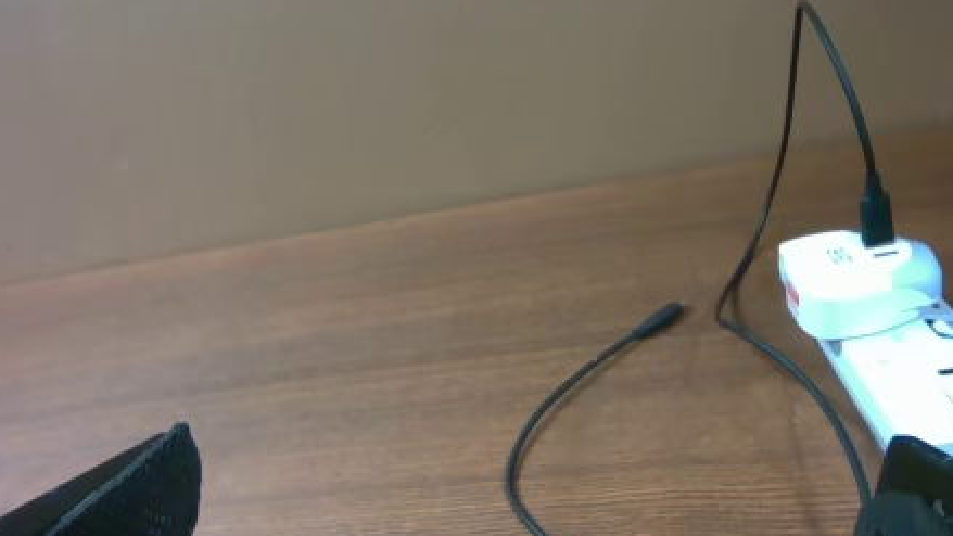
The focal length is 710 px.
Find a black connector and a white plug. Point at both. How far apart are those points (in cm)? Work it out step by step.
Black connector: pixel (875, 209), depth ≈ 34.0 cm
White plug: pixel (860, 289), depth ≈ 32.9 cm
Difference across the image ≈ 4.0 cm
Depth difference = 34.0 − 32.9 = 1.1 cm
Straight-line distance = √(difference across the image² + depth difference²) = √(4.0² + 1.1²) = 4.1 cm
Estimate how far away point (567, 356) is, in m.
0.418
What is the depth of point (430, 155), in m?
0.635
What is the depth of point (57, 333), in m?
0.596
